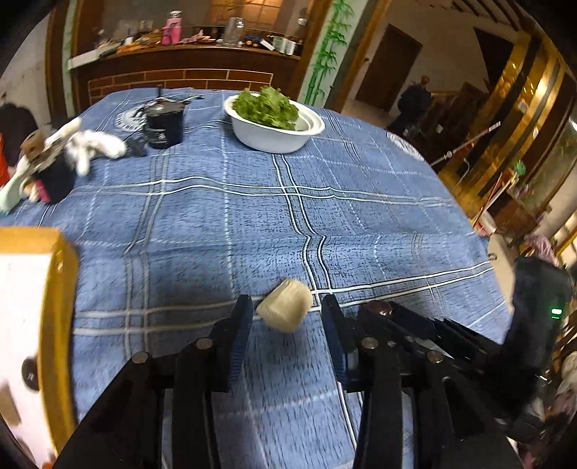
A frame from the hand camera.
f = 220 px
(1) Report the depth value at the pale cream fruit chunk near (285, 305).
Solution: 14.3 centimetres
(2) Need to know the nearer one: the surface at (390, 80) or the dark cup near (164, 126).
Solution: The dark cup near (164, 126)
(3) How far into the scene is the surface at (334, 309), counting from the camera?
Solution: 10.5 centimetres
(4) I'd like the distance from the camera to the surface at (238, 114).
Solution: 26.0 centimetres
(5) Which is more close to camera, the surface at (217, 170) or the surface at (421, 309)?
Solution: The surface at (421, 309)
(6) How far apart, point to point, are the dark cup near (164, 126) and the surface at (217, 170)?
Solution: 10.2 centimetres
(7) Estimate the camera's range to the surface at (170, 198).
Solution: 19.6 centimetres
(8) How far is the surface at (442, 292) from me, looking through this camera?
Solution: 22.5 centimetres
